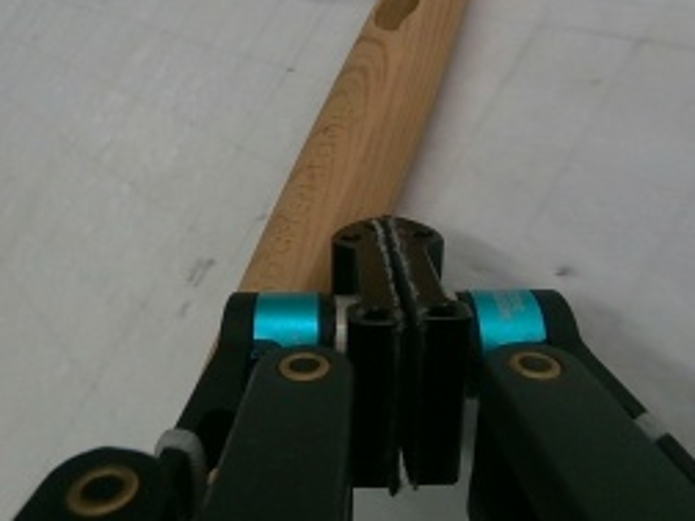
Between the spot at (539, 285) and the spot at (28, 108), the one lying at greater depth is the spot at (28, 108).
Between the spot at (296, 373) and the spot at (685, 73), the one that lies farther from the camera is the spot at (685, 73).
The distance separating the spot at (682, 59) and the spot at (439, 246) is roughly 50mm.
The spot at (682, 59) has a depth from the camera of 98mm.
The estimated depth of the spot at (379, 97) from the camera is 102mm.
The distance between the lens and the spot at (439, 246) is 96mm.
